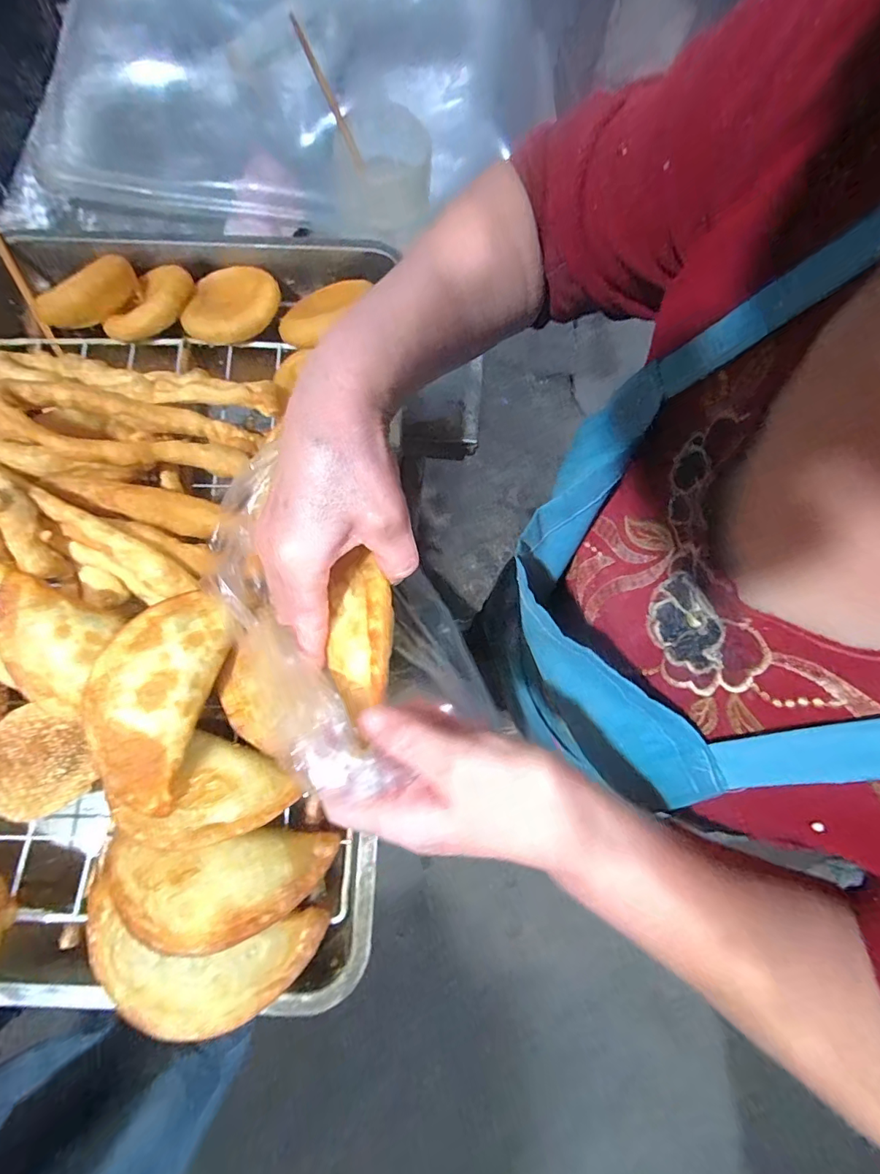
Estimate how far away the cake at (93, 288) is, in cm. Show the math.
Opposite edges: (43, 322), (132, 266)
Physical span ≈ 9.1 cm
Apparent span = √((132 - 43)² + (322 - 266)²) = 105 px
Focal length ≈ 470 px
Distance from the camera = focal length × physical span / apparent span = 470 × 9.1 / 105 = 40.7 cm
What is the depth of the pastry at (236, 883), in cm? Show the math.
Opposite edges: (104, 863), (339, 848)
Physical span ≈ 14.6 cm
Apparent span = √((339 - 104)² + (863 - 848)²) = 235 px
Distance from the camera = focal length × physical span / apparent span = 470 × 14.6 / 235 = 29.2 cm
